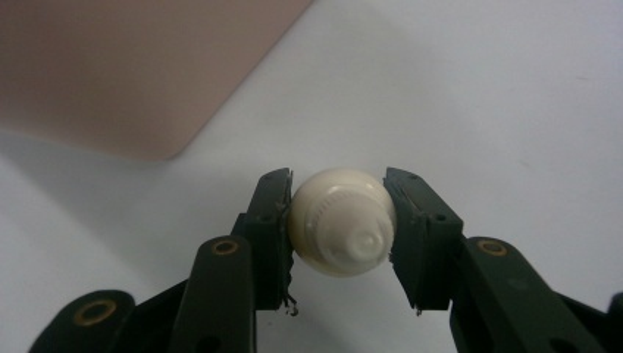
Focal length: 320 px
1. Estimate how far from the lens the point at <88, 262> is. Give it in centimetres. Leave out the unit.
15
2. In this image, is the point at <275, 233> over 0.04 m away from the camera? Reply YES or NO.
YES
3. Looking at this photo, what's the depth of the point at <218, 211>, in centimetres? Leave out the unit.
15
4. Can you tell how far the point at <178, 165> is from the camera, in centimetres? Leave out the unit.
16
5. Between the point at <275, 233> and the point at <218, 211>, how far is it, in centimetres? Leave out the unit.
9
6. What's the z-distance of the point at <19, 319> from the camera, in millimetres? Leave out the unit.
149
